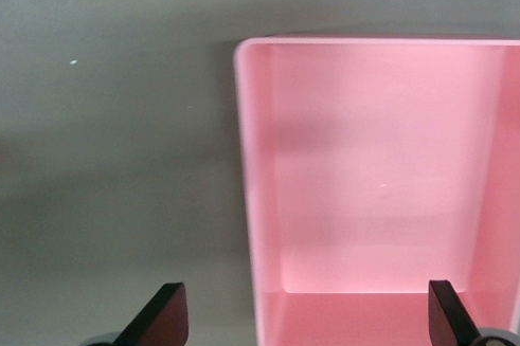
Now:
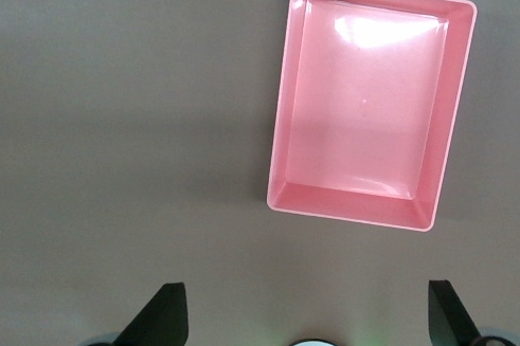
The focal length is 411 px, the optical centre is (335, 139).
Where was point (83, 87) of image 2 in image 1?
out of view
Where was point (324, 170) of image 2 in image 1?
[337, 272]
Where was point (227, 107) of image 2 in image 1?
[183, 211]
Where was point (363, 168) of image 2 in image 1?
[391, 263]
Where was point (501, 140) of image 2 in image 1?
out of view
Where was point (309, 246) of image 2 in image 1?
out of view
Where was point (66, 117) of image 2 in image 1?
out of view
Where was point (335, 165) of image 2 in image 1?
[350, 264]
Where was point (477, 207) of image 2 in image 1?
out of view
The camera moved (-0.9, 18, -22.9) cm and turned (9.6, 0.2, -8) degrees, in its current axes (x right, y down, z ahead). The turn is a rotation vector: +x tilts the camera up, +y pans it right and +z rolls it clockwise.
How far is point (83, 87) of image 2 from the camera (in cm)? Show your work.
Same point in image 1: out of view, so can't triangulate
Depth by eye ≈ 66.1 cm
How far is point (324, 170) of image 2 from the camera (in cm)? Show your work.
Same point in image 1: (337, 272)
Lens distortion: small
With the camera's turn undone = (337, 272) rotated by (-9.6, -0.2, 8) degrees = (311, 352)
Shift in y = 352 − 170 = 182 px
Pixels from centre = 352 − 139 = 213 px
Depth = (focal length × move down − pixels from centre × move ahead) ÷ shift = (411 × 18 − 213 × (-22.9)) ÷ 182 = (7398 − (-4877.7)) ÷ 182 = 12275.7 ÷ 182 = 67.4 cm
